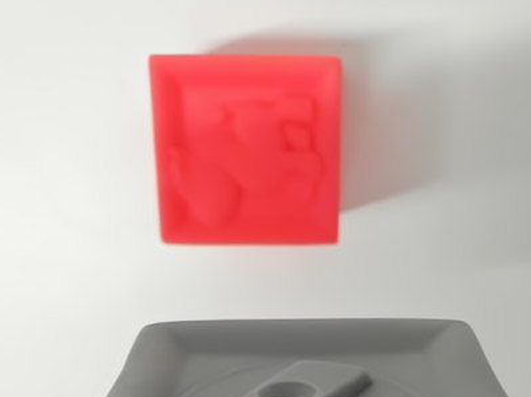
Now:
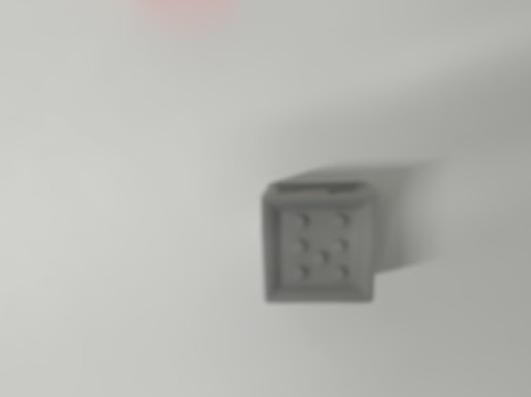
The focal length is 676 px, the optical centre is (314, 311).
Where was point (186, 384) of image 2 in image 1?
out of view
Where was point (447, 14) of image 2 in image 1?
out of view
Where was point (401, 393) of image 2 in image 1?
out of view
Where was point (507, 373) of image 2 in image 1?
out of view
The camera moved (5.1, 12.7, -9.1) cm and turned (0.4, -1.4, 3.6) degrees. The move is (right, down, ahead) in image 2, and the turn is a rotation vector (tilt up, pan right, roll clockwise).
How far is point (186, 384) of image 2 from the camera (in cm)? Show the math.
In image 1: out of view, so can't triangulate
Depth by eye ≈ 40.6 cm
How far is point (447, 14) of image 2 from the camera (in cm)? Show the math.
In image 1: out of view, so can't triangulate
Depth by eye ≈ 34.6 cm
